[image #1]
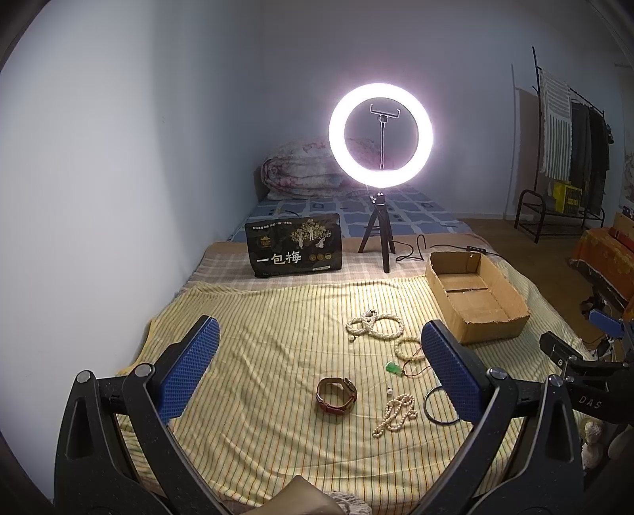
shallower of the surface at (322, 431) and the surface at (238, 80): surface at (322, 431)
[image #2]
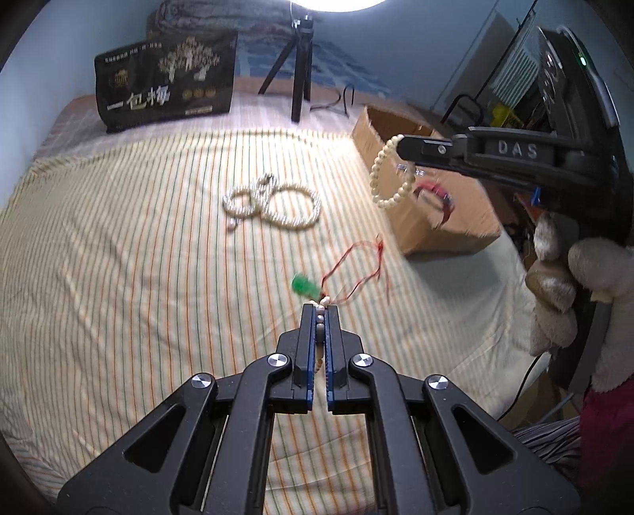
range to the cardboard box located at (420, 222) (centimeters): 24.2
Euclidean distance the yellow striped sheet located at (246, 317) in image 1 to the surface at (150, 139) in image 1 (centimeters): 46.6
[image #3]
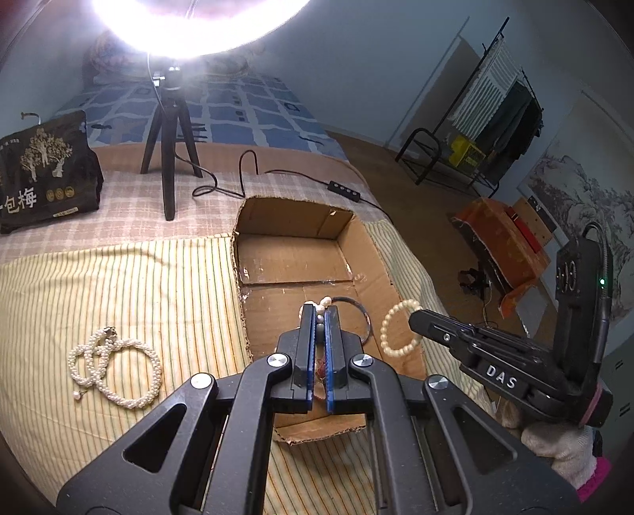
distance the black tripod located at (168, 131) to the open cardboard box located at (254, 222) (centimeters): 16.9
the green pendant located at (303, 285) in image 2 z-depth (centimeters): 22.7
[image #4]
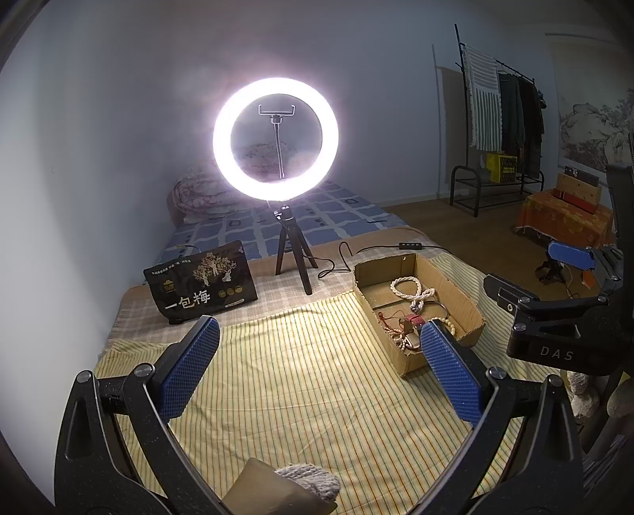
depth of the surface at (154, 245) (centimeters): 86.3
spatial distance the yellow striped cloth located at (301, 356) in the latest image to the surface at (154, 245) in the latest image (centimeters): 83.0
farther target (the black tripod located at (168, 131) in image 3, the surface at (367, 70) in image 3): surface at (367, 70) in image 3
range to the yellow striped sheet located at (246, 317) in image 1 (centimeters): 47.5
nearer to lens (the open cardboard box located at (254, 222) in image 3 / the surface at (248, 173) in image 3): open cardboard box located at (254, 222) in image 3
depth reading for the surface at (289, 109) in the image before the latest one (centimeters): 82.1
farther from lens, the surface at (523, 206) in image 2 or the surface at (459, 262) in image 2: surface at (523, 206) in image 2
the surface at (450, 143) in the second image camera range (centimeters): 12.2
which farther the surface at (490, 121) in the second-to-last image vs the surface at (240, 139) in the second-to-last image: surface at (490, 121) in the second-to-last image
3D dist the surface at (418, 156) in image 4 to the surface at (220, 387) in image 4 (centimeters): 219.2
